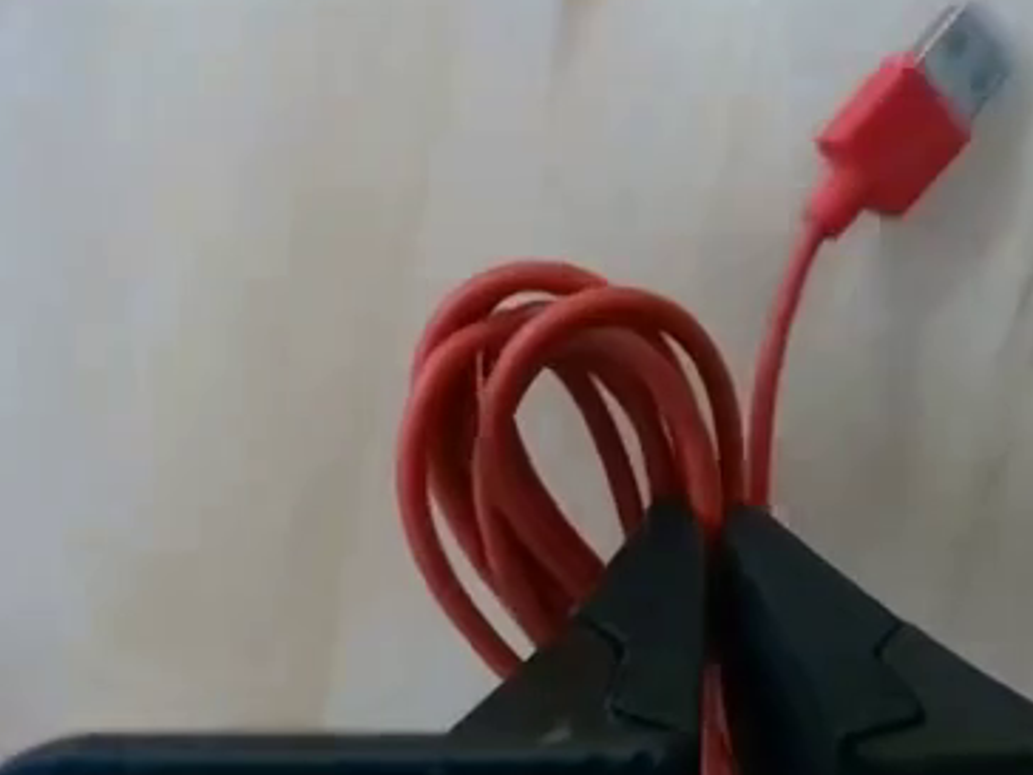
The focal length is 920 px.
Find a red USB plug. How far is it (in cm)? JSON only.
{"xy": [895, 137], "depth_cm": 12.3}
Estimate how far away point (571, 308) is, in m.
0.099
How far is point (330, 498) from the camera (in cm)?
14.0
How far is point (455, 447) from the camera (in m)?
0.107
